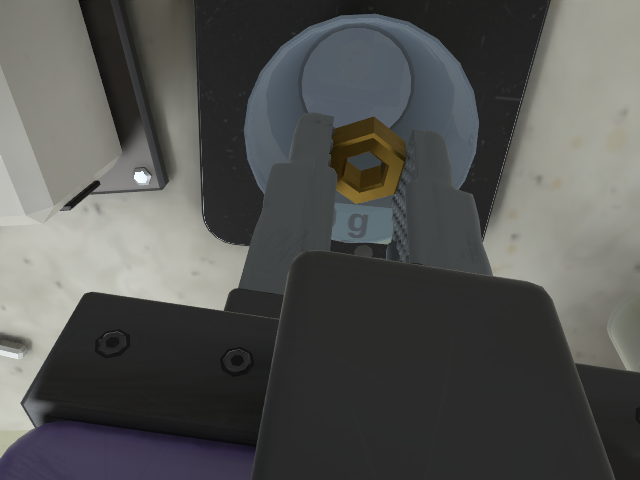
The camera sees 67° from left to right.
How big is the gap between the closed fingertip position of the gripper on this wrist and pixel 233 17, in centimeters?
13.0

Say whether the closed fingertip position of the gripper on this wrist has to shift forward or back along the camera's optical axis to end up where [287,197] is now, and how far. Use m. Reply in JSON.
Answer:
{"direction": "back", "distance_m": 0.042}

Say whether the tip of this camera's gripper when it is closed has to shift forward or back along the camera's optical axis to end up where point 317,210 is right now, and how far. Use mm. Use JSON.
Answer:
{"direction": "back", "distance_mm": 43}

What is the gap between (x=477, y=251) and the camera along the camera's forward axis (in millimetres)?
108

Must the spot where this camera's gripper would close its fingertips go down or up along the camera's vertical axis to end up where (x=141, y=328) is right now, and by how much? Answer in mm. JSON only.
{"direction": "down", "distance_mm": 39}

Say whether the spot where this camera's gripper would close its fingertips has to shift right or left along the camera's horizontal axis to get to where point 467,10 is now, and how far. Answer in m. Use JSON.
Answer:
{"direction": "right", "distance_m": 0.056}

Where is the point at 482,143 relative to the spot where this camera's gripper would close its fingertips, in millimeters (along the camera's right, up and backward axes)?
(73, 26, -105)

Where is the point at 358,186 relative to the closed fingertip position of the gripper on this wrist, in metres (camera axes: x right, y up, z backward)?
(-0.002, -0.008, 0.000)

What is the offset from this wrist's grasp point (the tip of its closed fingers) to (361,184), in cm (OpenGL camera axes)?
(-0.1, -0.8, -0.2)

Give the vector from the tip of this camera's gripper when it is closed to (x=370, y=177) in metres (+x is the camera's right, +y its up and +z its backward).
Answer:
(0.002, -0.005, -0.003)

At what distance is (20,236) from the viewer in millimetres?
325

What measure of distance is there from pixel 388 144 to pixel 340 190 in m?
0.022

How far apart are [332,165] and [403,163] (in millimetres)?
22

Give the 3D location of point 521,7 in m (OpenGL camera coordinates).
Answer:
(0.095, 0.110, -0.229)

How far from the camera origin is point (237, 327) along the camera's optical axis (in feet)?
0.241

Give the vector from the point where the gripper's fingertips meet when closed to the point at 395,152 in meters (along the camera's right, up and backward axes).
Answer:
(0.008, 0.001, 0.010)

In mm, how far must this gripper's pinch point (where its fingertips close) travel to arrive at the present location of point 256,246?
67

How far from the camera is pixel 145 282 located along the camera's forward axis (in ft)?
1.109

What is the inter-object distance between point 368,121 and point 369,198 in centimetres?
2.4

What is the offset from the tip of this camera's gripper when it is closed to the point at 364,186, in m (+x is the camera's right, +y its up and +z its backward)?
(0.000, -0.009, 0.000)
